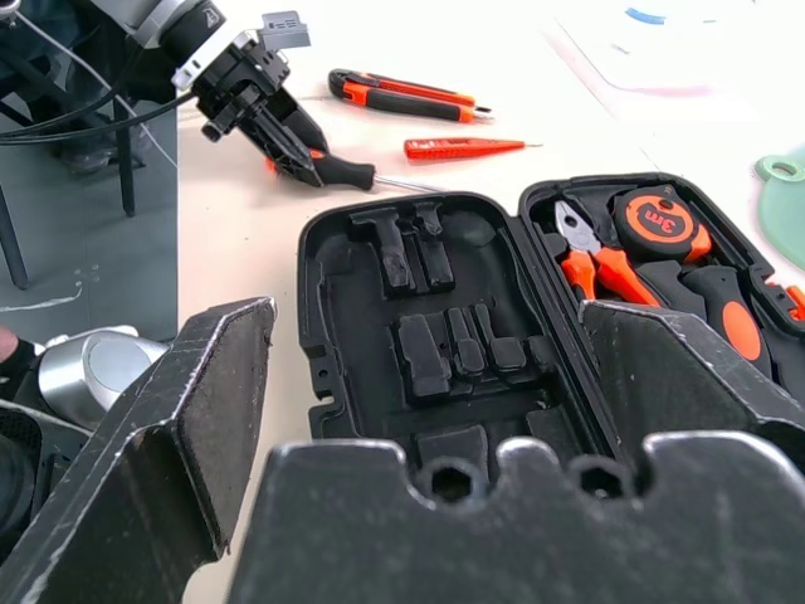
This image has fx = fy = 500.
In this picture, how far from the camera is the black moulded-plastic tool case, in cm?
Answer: About 28.3 cm.
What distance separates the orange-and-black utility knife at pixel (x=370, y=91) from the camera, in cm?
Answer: About 44.8 cm.
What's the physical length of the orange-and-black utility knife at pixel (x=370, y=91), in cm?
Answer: About 15.3 cm.
